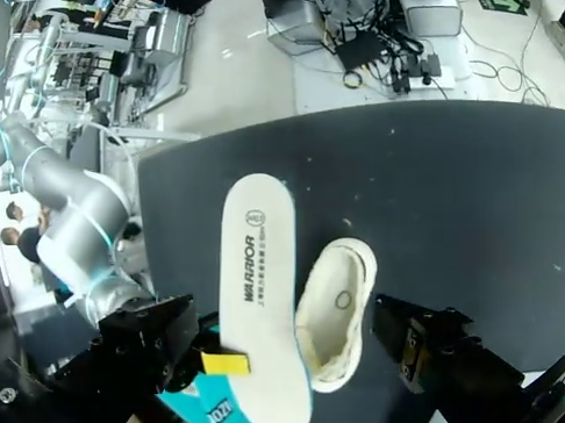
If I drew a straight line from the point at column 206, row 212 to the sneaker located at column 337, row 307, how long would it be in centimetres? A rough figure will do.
About 31 cm
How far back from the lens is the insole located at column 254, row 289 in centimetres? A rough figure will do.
About 18 cm
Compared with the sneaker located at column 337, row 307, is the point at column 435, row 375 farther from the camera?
No
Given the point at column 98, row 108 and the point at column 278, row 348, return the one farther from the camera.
The point at column 98, row 108
